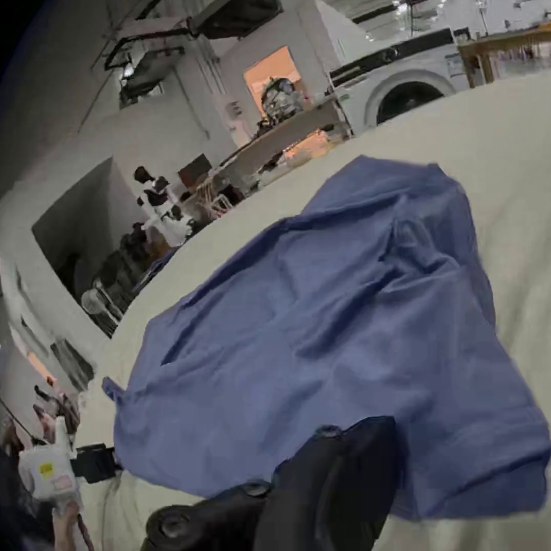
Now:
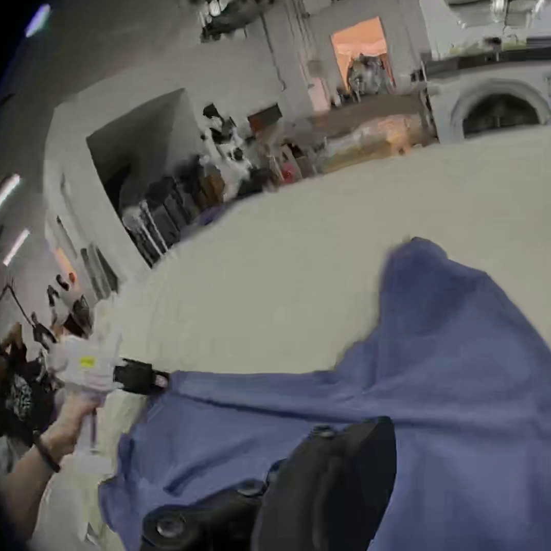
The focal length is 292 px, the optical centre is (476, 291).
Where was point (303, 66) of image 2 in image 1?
[222, 110]
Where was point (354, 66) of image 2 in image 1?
[267, 92]
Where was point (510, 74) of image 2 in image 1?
[412, 64]
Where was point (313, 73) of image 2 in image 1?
[233, 116]
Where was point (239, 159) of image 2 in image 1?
[178, 217]
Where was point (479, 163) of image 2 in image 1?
[385, 135]
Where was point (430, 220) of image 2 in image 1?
hidden
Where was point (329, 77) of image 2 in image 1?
[248, 116]
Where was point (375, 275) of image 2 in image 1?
hidden
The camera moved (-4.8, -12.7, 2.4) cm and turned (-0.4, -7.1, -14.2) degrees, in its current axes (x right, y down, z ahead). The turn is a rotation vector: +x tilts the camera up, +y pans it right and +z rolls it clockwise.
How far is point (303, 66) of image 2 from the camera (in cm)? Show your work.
Match in image 1: (222, 110)
Lens distortion: too large to triangulate
Estimated depth ≈ 384.7 cm
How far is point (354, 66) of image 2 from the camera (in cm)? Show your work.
Match in image 1: (267, 92)
Lens distortion: too large to triangulate
Estimated depth ≈ 114.2 cm
